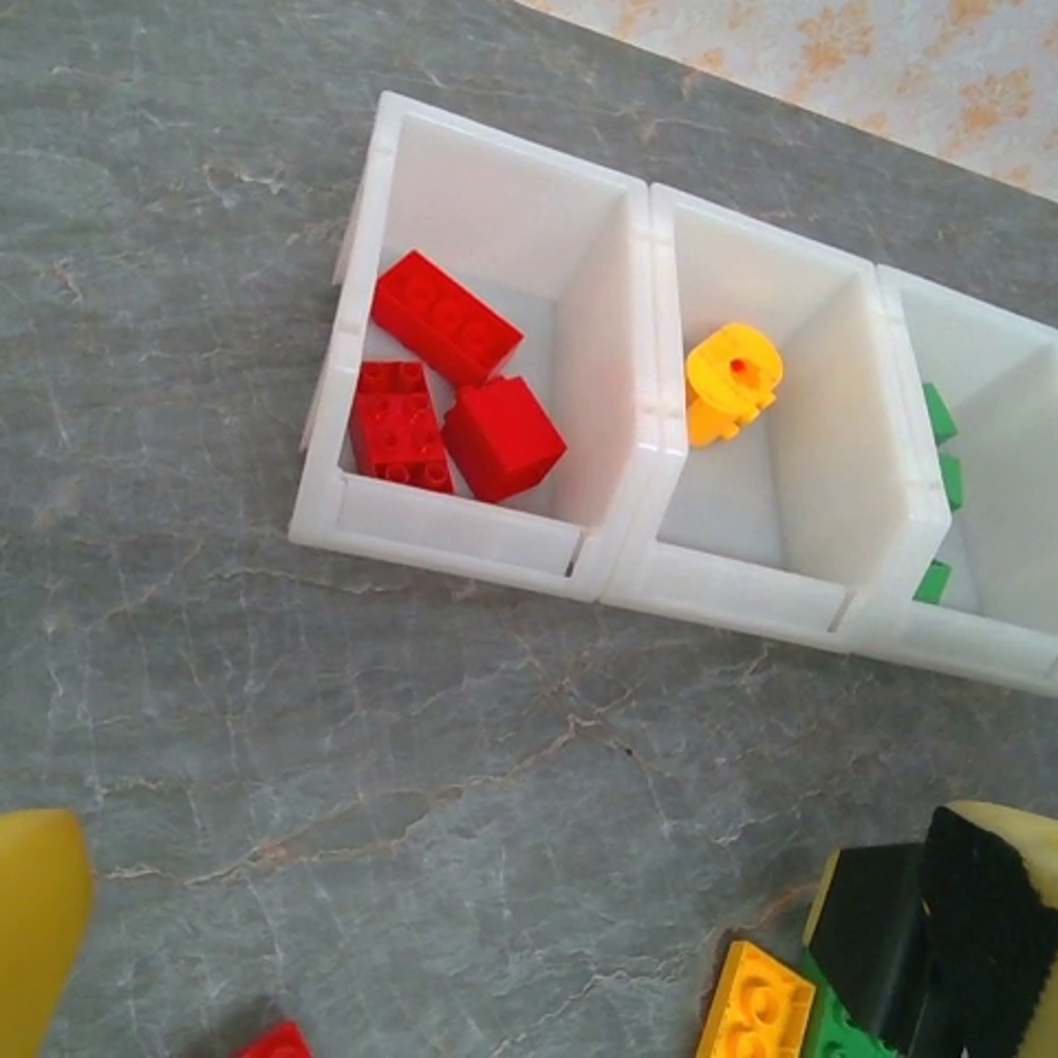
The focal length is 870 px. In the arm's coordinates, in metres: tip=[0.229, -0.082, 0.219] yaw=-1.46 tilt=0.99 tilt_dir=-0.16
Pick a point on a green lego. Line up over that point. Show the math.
Green lego: pixel (827, 1023)
Going straight down, the gripper lands at: (248, 938)
Error right in the image ≈ 0.200 m
Error up in the image ≈ -0.026 m
Image right, in the arm's axes = (cos(yaw), sin(yaw)) = (cos(-1.46), sin(-1.46)) = (0.111, -0.994)
Image up, in the arm's axes = (-sin(yaw), cos(yaw)) = (0.994, 0.111)
Move = error right · image right + error up · image up = 0.200 · (0.111, -0.994) + (-0.026) · (0.994, 0.111) = (-0.004, -0.202) m
Goal = tip + move = (0.229, -0.082) + (-0.004, -0.202) = (0.225, -0.284) m
Length of the move = √((-0.004)² + (-0.202)²) = 0.202 m
Lined up to begin with (within 0.02 m)? 0.202 ≥ 0.02, so no
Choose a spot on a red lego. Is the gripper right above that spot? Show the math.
Red lego: pixel (426, 307)
Going straight down, the gripper lands at: (248, 938)
Error right in the image ≈ 0.044 m
Error up in the image ≈ 0.249 m
Image right, in the arm's axes = (cos(yaw), sin(yaw)) = (cos(-1.46), sin(-1.46)) = (0.111, -0.994)
Image up, in the arm's axes = (-sin(yaw), cos(yaw)) = (0.994, 0.111)
Move = error right · image right + error up · image up = 0.044 · (0.111, -0.994) + 0.249 · (0.994, 0.111) = (0.252, -0.016) m
Goal = tip + move = (0.229, -0.082) + (0.252, -0.016) = (0.481, -0.098) m
Length of the move = √(0.252² + (-0.016)²) = 0.253 m
Lined up (within 0.02 m)? 0.253 ≥ 0.02, so no
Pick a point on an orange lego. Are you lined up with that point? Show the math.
Orange lego: pixel (735, 369)
Going straight down, the gripper lands at: (248, 938)
Error right in the image ≈ 0.194 m
Error up in the image ≈ 0.247 m
Image right, in the arm's axes = (cos(yaw), sin(yaw)) = (cos(-1.46), sin(-1.46)) = (0.111, -0.994)
Image up, in the arm's axes = (-sin(yaw), cos(yaw)) = (0.994, 0.111)
Move = error right · image right + error up · image up = 0.194 · (0.111, -0.994) + 0.247 · (0.994, 0.111) = (0.267, -0.165) m
Goal = tip + move = (0.229, -0.082) + (0.267, -0.165) = (0.496, -0.247) m
Length of the move = √(0.267² + (-0.165)²) = 0.314 m
Lined up (within 0.02 m)? 0.314 ≥ 0.02, so no
